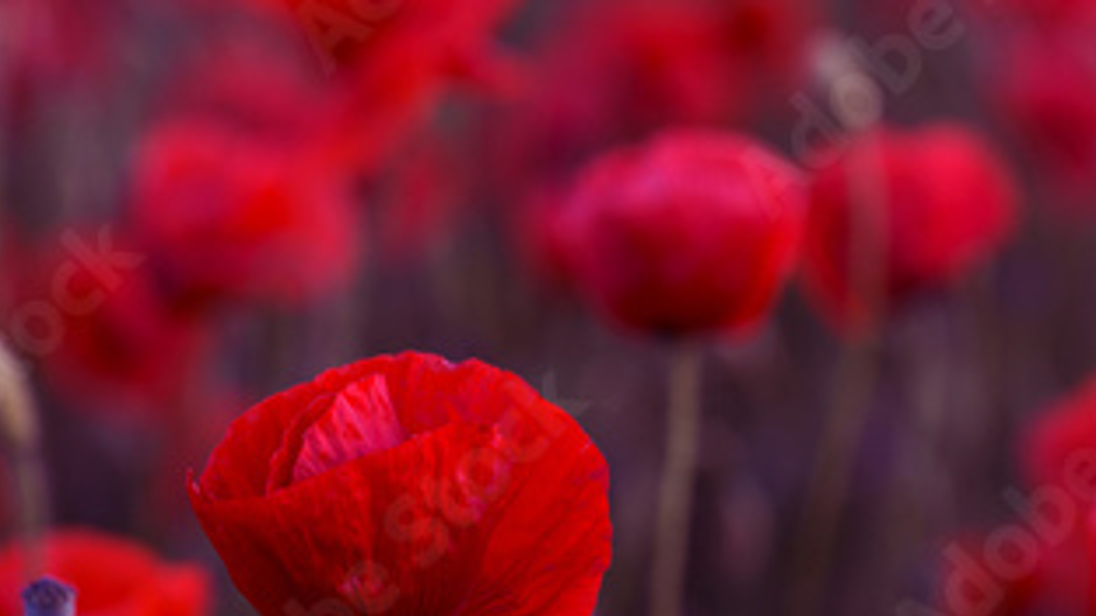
How far from the camera would you say the surface at [411, 386] is? Reply in plain English. -> In this image, the depth of the surface at [411, 386] is roughly 42.3 cm.
Could you work out the distance between the surface at [411, 386] and the red poppy flower at [411, 512]? Reply in plain English. -> The segment joining the surface at [411, 386] and the red poppy flower at [411, 512] has a length of 2.6 cm.
Between the surface at [362, 393] and the surface at [435, 589], what's the distance? Reply in plain English. -> The vector from the surface at [362, 393] to the surface at [435, 589] has a length of 3.2 cm.
